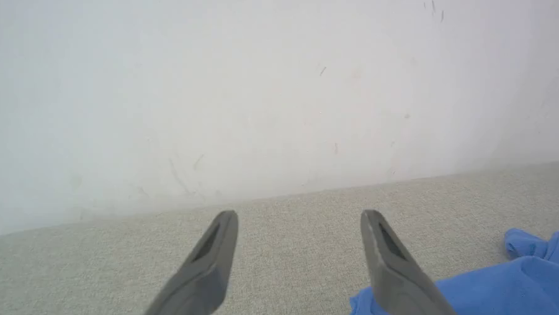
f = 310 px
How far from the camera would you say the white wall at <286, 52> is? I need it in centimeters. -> 44.3
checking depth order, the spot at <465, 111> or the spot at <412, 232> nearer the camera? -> spot at <412, 232>
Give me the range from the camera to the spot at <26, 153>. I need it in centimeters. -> 47.5
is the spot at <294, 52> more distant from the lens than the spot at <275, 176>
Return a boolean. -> False
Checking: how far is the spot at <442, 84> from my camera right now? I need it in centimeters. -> 48.7
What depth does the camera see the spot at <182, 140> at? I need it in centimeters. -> 49.0
